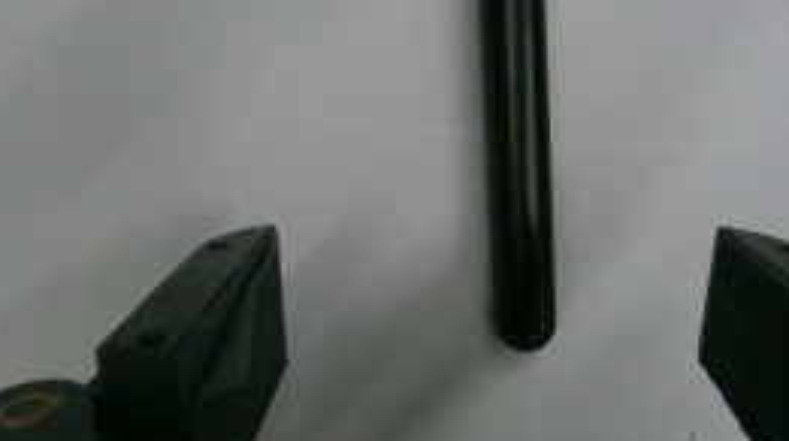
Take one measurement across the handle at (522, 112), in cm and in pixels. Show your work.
True size ≈ 1.1 cm
Edges: (485, 114), (548, 112)
Apparent size = √((548 - 485)² + (114 - 112)²) = 63 px
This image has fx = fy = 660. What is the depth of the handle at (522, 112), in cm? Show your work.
Depth = focal length · true size / apparent size = 660 · 1.1 / 63 = 11.5 cm
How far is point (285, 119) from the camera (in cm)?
11.6
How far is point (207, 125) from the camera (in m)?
0.113
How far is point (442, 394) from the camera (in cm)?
12.7
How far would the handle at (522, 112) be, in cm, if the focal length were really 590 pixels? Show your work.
Depth = focal length · true size / apparent size = 590 · 1.1 / 63 = 10.3 cm
